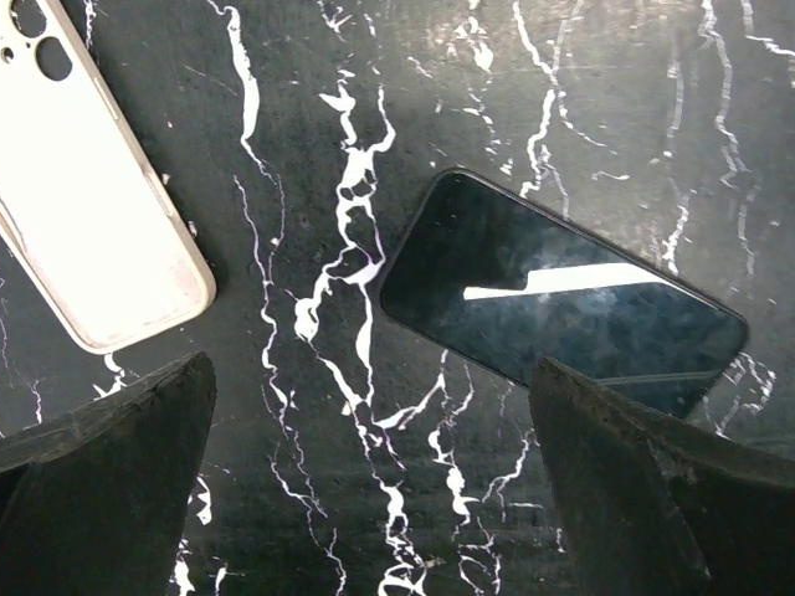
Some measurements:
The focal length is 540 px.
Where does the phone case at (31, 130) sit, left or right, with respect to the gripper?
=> left
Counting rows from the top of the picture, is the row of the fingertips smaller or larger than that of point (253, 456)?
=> smaller
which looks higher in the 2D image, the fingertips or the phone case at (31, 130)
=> the phone case at (31, 130)
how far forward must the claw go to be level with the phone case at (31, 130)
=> around 11.8 cm
